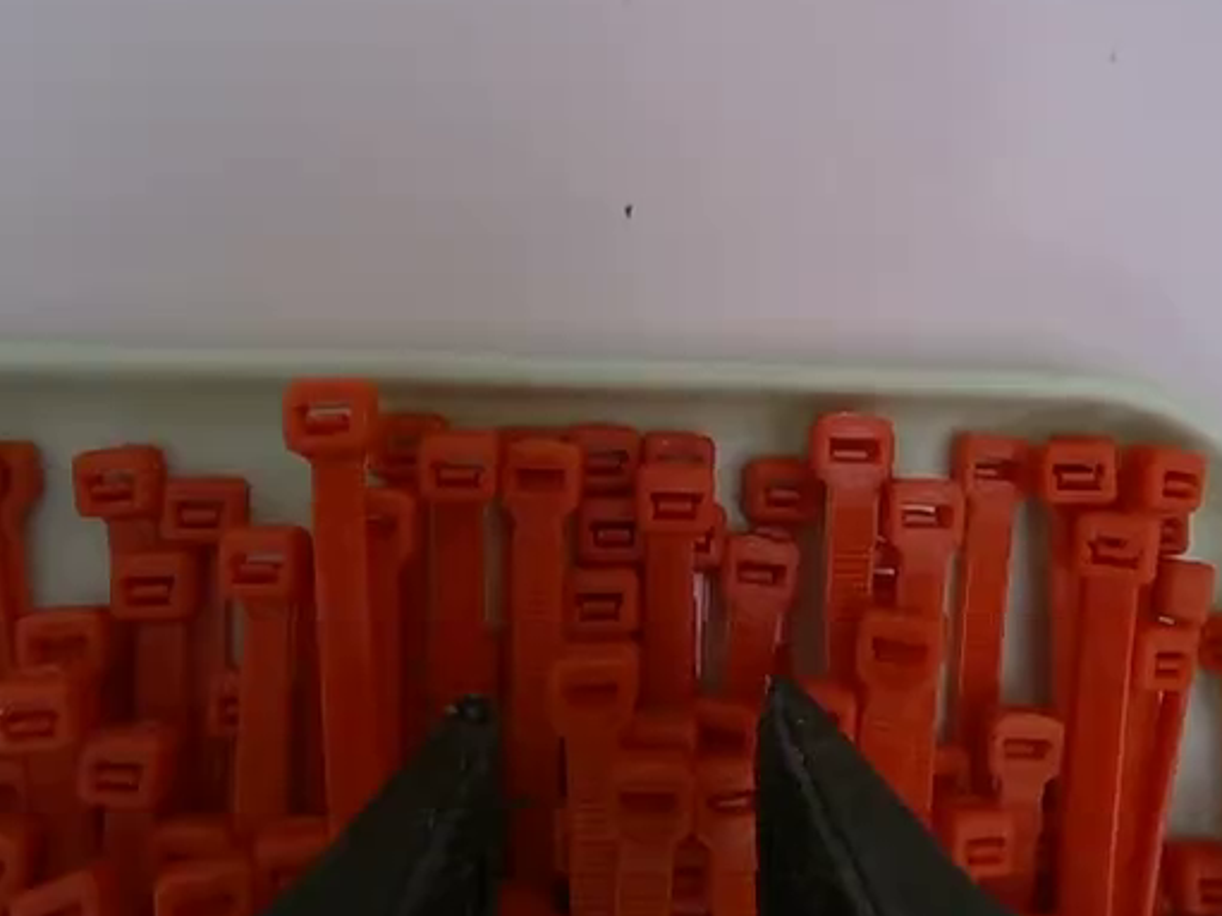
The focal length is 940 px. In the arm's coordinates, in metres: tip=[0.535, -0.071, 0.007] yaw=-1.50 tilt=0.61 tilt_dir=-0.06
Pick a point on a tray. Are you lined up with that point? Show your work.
Tray: pixel (206, 405)
Spot straight below the gripper: (623, 714)
Error right in the image ≈ -0.051 m
Error up in the image ≈ 0.036 m
Image right, in the arm's axes = (cos(yaw), sin(yaw)) = (cos(-1.50), sin(-1.50)) = (0.071, -0.997)
Image up, in the arm's axes = (-sin(yaw), cos(yaw)) = (0.997, 0.071)
Move = error right × image right + error up × image up = -0.051 × (0.071, -0.997) + 0.036 × (0.997, 0.071) = (0.032, 0.053) m
Goal = tip + move = (0.535, -0.071) + (0.032, 0.053) = (0.567, -0.018) m
Length of the move = √(0.032² + 0.053²) = 0.062 m
Lined up (within 0.02 m)? 0.062 ≥ 0.02, so no
